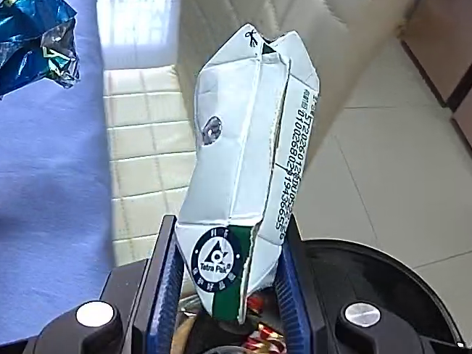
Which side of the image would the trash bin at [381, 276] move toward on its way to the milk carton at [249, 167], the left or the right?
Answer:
Left.
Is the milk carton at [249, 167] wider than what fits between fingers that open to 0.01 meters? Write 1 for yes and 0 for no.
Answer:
1
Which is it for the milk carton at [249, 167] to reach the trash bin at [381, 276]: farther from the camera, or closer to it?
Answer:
Farther.
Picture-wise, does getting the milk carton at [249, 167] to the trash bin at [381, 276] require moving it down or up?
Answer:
Down.
